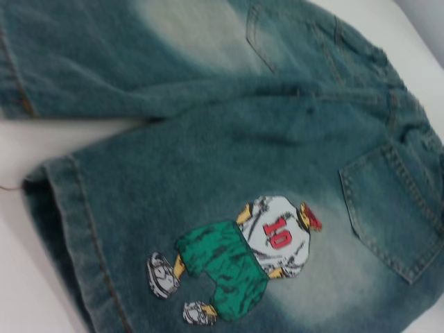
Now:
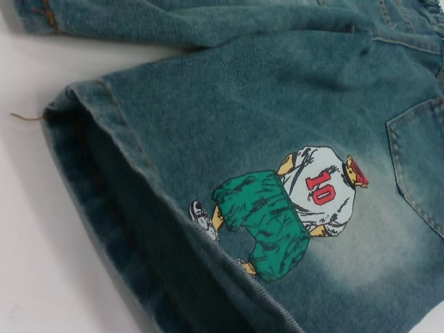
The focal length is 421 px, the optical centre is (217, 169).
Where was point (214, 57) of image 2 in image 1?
[173, 126]
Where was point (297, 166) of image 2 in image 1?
[254, 214]
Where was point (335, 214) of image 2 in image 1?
[292, 257]
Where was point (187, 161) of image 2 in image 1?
[150, 217]
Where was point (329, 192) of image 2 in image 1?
[285, 237]
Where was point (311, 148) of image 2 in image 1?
[266, 198]
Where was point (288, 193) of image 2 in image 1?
[247, 239]
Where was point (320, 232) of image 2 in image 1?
[278, 274]
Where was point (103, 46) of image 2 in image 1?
[75, 123]
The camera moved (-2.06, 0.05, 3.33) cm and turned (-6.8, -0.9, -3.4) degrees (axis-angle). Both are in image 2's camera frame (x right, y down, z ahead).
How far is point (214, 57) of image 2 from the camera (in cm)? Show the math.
In image 1: (173, 126)
Lens distortion: small
Corrected for the turn = (173, 126) rotated by (6.8, 0.9, 3.4) degrees = (183, 72)
Disparity in x = 183 - 214 = -31 px
Pixels from centre = 183 - 217 = -34 px
Depth = (focal length * move right - pixels from centre * move ahead) / disparity = (421 * (-2.06) - (-34) * 3.33) / (-31) = (-867.26 - (-113.22)) / (-31) = -754.04 / (-31) = 24.3 cm
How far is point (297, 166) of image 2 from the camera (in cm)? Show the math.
In image 1: (254, 214)
Lens distortion: small
Corrected for the turn = (254, 214) rotated by (6.8, 0.9, 3.4) degrees = (259, 166)
Disparity in x = 259 - 297 = -38 px
Pixels from centre = 259 - 217 = 42 px
Depth = (focal length * move right - pixels from centre * move ahead) / disparity = (421 * (-2.06) - 42 * 3.33) / (-38) = (-867.26 - 139.86) / (-38) = -1007.12 / (-38) = 26.5 cm
